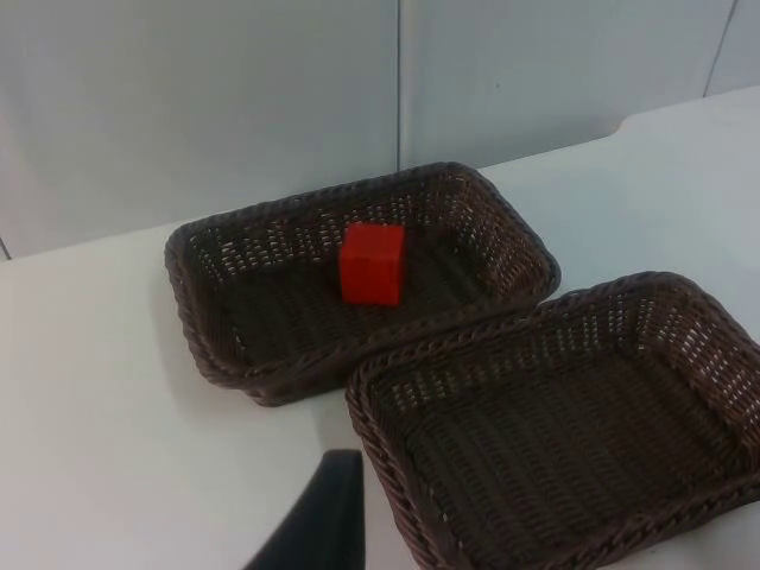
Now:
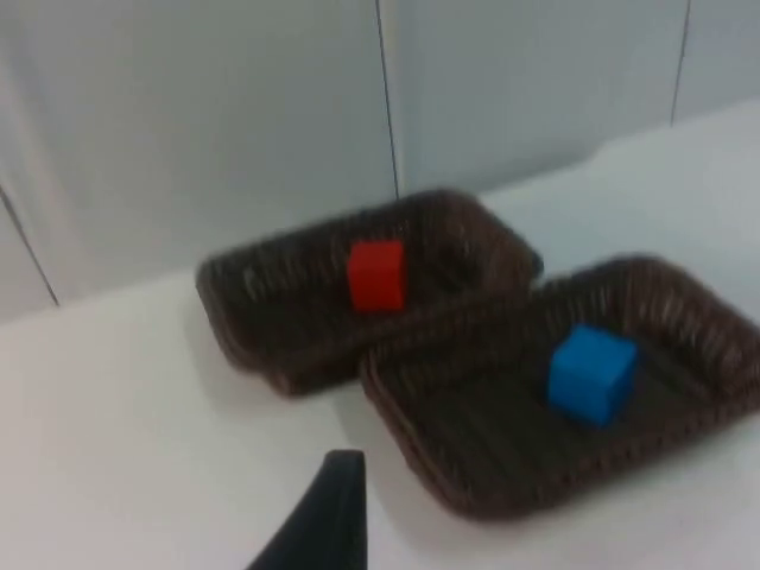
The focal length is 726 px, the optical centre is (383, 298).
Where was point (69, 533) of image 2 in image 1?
[9, 550]
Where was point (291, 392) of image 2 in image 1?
[269, 403]
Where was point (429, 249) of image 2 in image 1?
[430, 231]
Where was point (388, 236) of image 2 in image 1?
[387, 214]
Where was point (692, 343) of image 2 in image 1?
[715, 381]
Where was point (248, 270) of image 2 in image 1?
[226, 244]
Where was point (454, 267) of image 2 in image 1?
[456, 256]
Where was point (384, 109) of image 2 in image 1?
[393, 63]
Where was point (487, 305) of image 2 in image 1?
[495, 321]
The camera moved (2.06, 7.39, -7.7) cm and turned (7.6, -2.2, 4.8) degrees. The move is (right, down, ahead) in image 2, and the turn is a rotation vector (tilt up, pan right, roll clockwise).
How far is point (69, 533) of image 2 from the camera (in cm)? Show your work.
In image 1: (9, 550)
Lens distortion: small
With the camera's turn undone = (9, 550) rotated by (-7.6, 2.2, -4.8) degrees = (50, 689)
Parallax in y = 689 − 533 = 156 px
Pixels from centre = 689 − 298 = 391 px
Depth = (focal length × move down − pixels from centre × move ahead) ÷ parallax = (726 × 7.39 − 391 × (-7.7)) ÷ 156 = (5365.14 − (-3010.7)) ÷ 156 = 8375.84 ÷ 156 = 53.7 cm
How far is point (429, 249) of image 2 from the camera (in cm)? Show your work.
In image 1: (430, 231)
Lens distortion: small
With the camera's turn undone = (430, 231) rotated by (-7.6, 2.2, -4.8) degrees = (456, 322)
Parallax in y = 322 − 249 = 73 px
Pixels from centre = 322 − 298 = 24 px
Depth = (focal length × move down − pixels from centre × move ahead) ÷ parallax = (726 × 7.39 − 24 × (-7.7)) ÷ 73 = (5365.14 − (-184.8)) ÷ 73 = 5549.94 ÷ 73 = 76.0 cm
